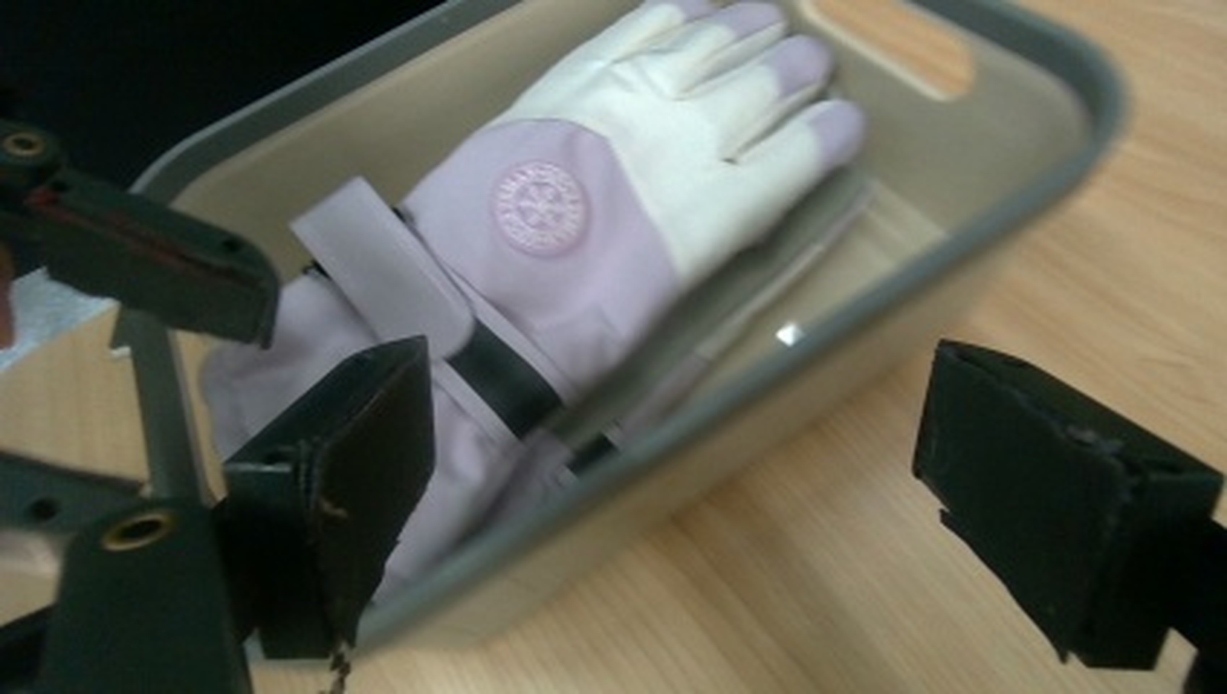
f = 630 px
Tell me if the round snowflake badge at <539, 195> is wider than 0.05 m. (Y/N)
N

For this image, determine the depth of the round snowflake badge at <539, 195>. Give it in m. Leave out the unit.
0.191

